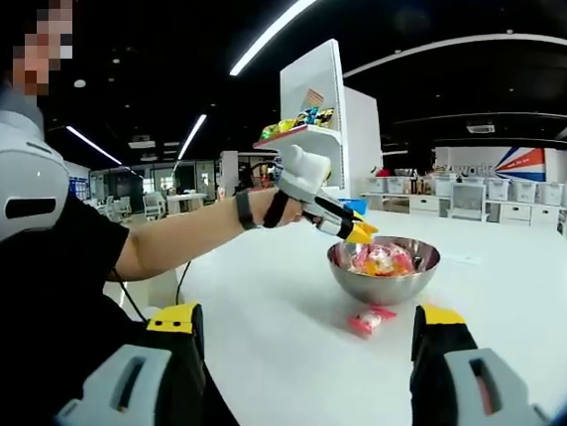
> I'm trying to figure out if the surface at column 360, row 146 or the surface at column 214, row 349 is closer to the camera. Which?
the surface at column 214, row 349
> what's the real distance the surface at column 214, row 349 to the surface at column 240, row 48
~3.11 metres
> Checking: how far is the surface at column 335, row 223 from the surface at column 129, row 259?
About 0.36 metres, straight-line.
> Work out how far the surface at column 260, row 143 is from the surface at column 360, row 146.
Around 2.14 metres, point to point.
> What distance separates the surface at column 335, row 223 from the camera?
Roughly 0.32 metres.
